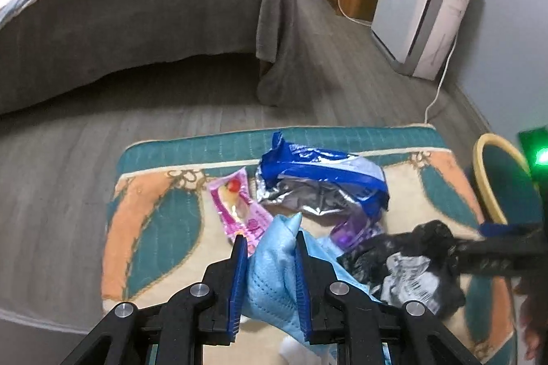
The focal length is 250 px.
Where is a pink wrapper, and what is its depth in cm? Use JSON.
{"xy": [242, 215], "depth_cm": 26.4}
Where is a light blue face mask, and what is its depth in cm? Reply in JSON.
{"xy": [269, 299], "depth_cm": 9.1}
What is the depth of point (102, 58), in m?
0.586
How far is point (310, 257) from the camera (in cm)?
9.2
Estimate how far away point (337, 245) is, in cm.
24.0
